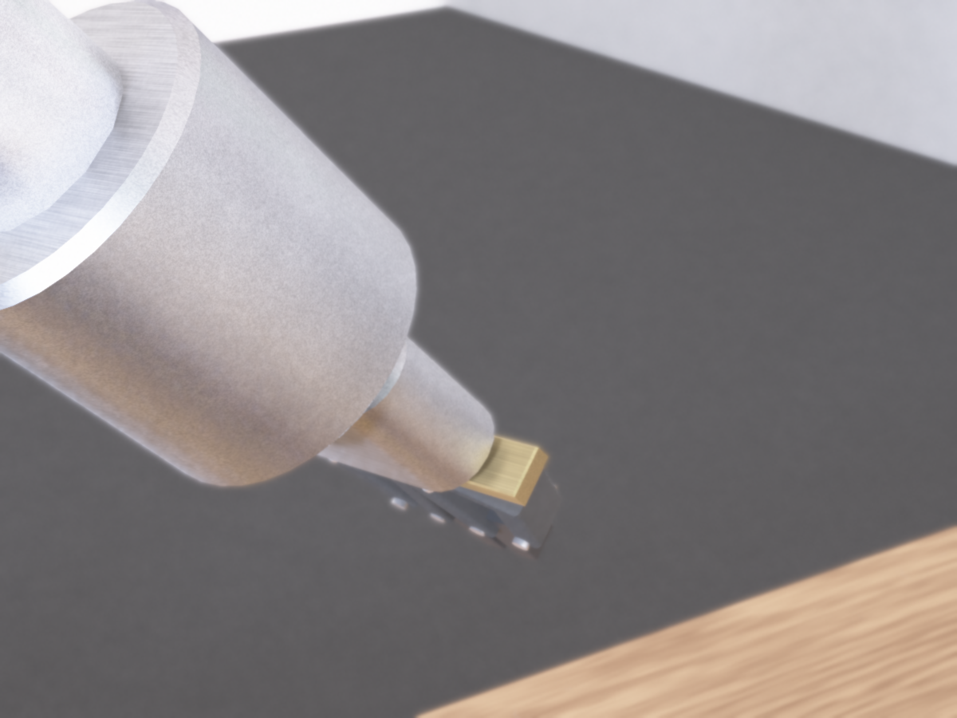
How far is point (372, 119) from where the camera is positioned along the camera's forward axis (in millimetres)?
3919

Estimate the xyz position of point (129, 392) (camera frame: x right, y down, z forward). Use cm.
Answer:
(-6.8, 0.6, 27.5)

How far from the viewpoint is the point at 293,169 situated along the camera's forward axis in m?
0.277

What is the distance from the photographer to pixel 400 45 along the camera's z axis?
4480 millimetres

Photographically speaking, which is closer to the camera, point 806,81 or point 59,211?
point 59,211

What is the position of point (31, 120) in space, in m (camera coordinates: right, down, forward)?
(-0.078, -0.041, 0.247)

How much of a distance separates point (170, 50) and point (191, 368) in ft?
0.195

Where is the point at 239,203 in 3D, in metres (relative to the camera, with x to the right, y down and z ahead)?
(-0.044, -0.029, 0.263)

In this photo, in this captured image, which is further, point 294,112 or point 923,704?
point 294,112

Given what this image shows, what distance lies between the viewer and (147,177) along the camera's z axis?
0.248m

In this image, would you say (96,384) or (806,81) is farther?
(806,81)

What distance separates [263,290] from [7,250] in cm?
4.7

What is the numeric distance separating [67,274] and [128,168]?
2.1 cm

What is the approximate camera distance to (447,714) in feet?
2.799

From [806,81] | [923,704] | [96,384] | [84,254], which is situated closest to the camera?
[84,254]

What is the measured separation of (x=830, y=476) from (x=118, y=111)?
7.375ft

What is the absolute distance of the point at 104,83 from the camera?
25.9 cm

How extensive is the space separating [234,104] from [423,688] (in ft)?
5.855

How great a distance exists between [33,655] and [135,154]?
6.400ft

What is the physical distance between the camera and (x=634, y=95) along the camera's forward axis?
13.253ft

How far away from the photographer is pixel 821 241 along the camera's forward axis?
10.455ft

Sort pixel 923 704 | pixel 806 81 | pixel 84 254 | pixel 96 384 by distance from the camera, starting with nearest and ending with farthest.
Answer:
pixel 84 254
pixel 96 384
pixel 923 704
pixel 806 81

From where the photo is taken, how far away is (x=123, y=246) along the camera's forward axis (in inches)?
9.82
